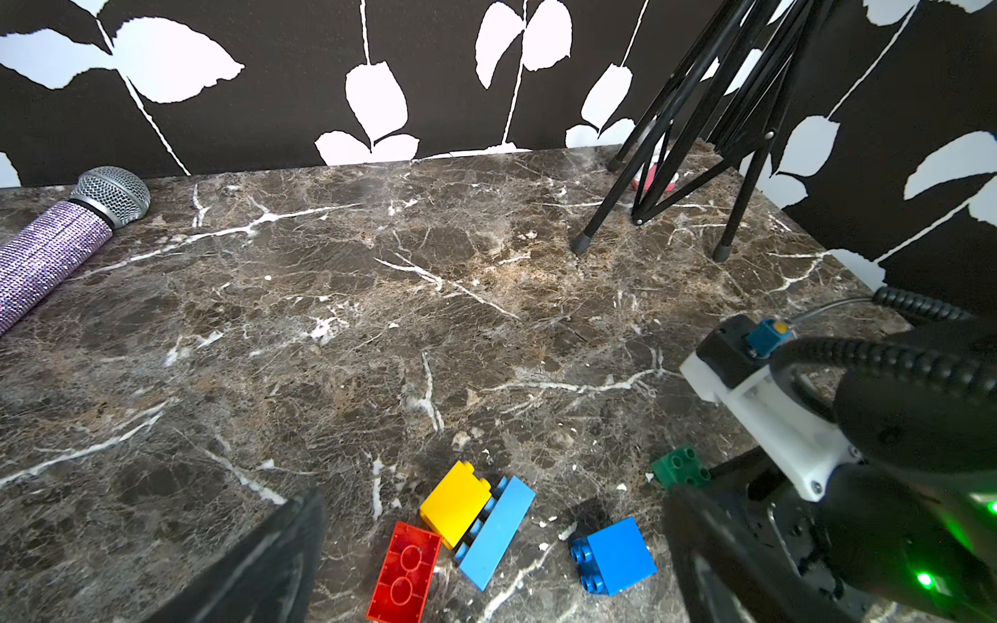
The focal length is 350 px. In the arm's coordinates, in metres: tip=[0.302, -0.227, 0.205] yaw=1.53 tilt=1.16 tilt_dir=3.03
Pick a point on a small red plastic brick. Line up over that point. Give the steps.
Small red plastic brick: at (413, 550)
Spot straight below the gripper: (446, 566)
Gap right in the image ≈ -0.022 m
Gap up in the image ≈ 0.007 m
Image right, in the arm's axes = (cos(yaw), sin(yaw)) = (cos(1.53), sin(1.53)) = (0.041, 0.999)
Image up, in the arm's axes = (-sin(yaw), cos(yaw)) = (-0.999, 0.041)
Move = gap right × image right + gap up × image up = -0.022 × (0.041, 0.999) + 0.007 × (-0.999, 0.041) = (-0.008, -0.022) m
New position = tip + move = (0.302, -0.227) + (-0.008, -0.022) = (0.294, -0.249) m
Length of the move = √((-0.008)² + (-0.022)²) = 0.023 m
Lined up before moving (within 0.02 m)? 0.023 ≥ 0.02, so no
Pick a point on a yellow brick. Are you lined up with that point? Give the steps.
Yellow brick: at (458, 498)
Spot straight below the gripper: (446, 566)
Gap right in the image ≈ 0.004 m
Gap up in the image ≈ 0.033 m
Image right, in the arm's axes = (cos(yaw), sin(yaw)) = (cos(1.53), sin(1.53)) = (0.041, 0.999)
Image up, in the arm's axes = (-sin(yaw), cos(yaw)) = (-0.999, 0.041)
Move = gap right × image right + gap up × image up = 0.004 × (0.041, 0.999) + 0.033 × (-0.999, 0.041) = (-0.033, 0.005) m
New position = tip + move = (0.302, -0.227) + (-0.033, 0.005) = (0.269, -0.222) m
Length of the move = √((-0.033)² + 0.005²) = 0.033 m
Lined up (within 0.02 m)? 0.033 ≥ 0.02, so no
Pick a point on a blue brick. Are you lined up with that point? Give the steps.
Blue brick: at (610, 554)
Spot straight below the gripper: (446, 566)
Gap right in the image ≈ 0.107 m
Gap up in the image ≈ 0.005 m
Image right, in the arm's axes = (cos(yaw), sin(yaw)) = (cos(1.53), sin(1.53)) = (0.041, 0.999)
Image up, in the arm's axes = (-sin(yaw), cos(yaw)) = (-0.999, 0.041)
Move = gap right × image right + gap up × image up = 0.107 × (0.041, 0.999) + 0.005 × (-0.999, 0.041) = (-0.001, 0.107) m
New position = tip + move = (0.302, -0.227) + (-0.001, 0.107) = (0.301, -0.120) m
Length of the move = √((-0.001)² + 0.107²) = 0.107 m
Lined up (within 0.02 m)? 0.107 ≥ 0.02, so no
